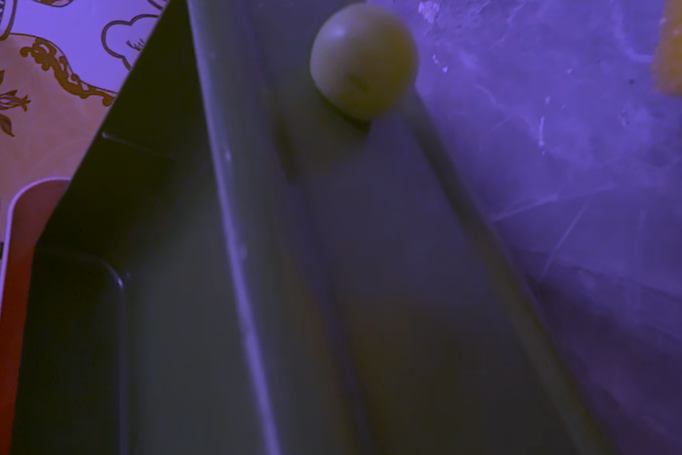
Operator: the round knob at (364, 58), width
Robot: 0.9in
